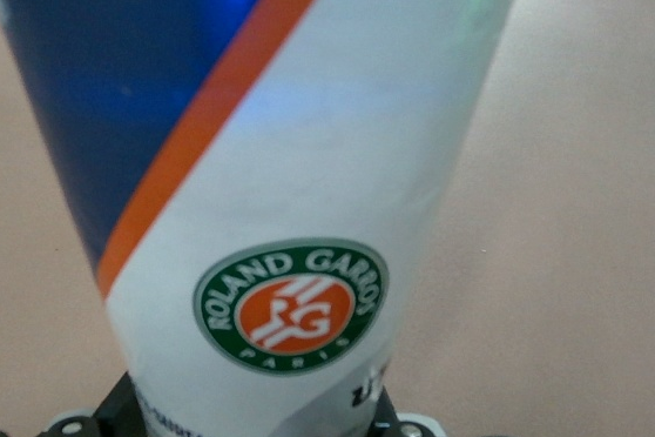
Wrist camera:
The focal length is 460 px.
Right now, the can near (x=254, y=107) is 13.6 centimetres from the gripper tips.
